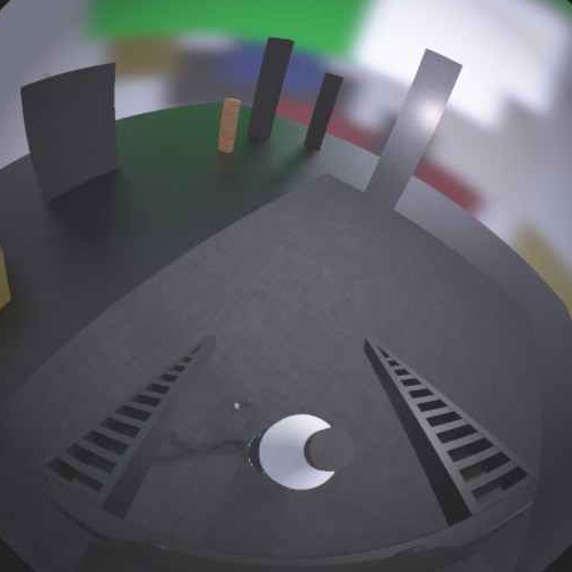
| camera range to the bottle seen at <289, 451> | 14.8 cm |
| the spot at pixel <51, 361> distance to camera | 25.6 cm |
| the spot at pixel <58, 190> distance from lens | 128.9 cm |
| range to the spot at pixel <196, 256> | 47.6 cm |
| the spot at pixel <63, 399> depth | 23.2 cm |
| 3D dist the spot at pixel <51, 361> to the bottle seen at <289, 451> | 40.4 cm |
| farther target (the spot at pixel <93, 154>, the spot at pixel <343, 368>) | the spot at pixel <93, 154> |
| the spot at pixel <131, 208> observed depth | 141.1 cm |
